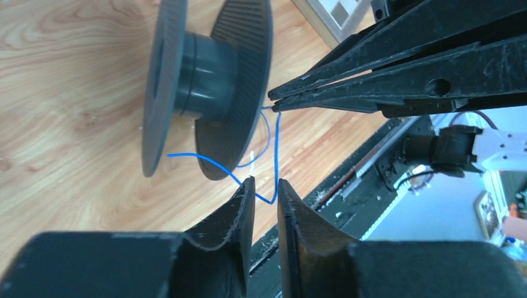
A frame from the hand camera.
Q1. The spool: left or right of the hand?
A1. left

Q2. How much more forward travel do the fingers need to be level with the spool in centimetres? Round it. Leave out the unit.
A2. 12

